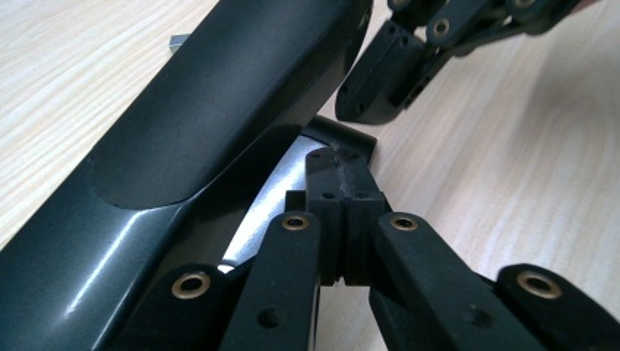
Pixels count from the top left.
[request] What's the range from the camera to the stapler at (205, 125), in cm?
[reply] I'd say 6.5 cm.
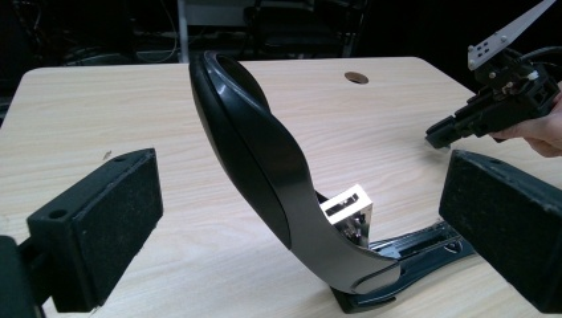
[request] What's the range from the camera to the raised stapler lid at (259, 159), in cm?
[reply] I'd say 7.9 cm.
